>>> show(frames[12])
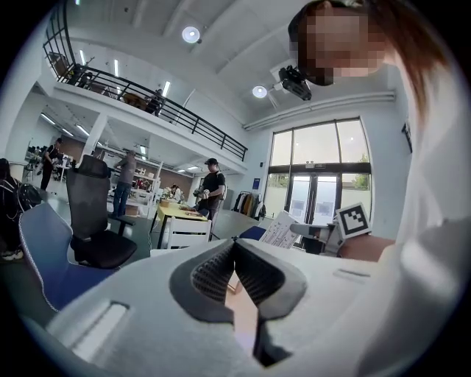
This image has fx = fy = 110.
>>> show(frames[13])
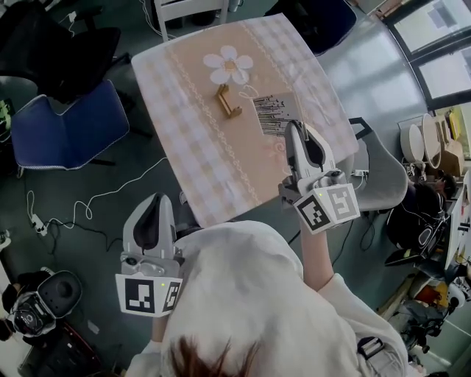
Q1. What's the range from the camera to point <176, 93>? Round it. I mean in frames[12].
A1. Roughly 406 centimeters.

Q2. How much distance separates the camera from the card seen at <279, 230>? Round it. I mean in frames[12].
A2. Roughly 31 centimeters.

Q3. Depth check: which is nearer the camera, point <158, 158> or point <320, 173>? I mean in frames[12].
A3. Point <320, 173>.

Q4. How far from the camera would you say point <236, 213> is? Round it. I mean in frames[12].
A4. Roughly 369 centimeters.

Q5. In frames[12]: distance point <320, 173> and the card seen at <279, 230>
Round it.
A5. Roughly 377 centimeters.

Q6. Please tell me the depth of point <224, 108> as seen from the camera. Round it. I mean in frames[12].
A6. Roughly 433 centimeters.

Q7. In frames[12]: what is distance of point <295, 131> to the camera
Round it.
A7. Roughly 395 centimeters.

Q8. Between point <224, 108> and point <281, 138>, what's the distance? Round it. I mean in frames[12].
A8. Roughly 281 centimeters.

